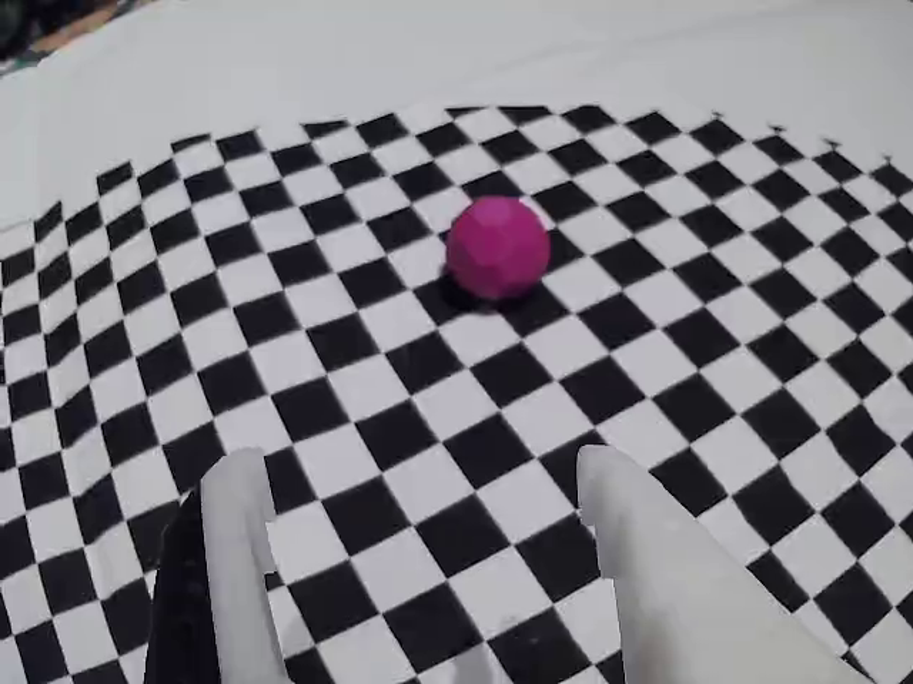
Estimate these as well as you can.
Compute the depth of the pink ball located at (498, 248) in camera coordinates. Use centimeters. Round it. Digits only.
24
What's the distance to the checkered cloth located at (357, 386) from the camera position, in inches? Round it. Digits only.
9
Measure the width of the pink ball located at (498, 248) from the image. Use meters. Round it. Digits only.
0.03
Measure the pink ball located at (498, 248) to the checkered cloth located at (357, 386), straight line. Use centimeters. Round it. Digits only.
6
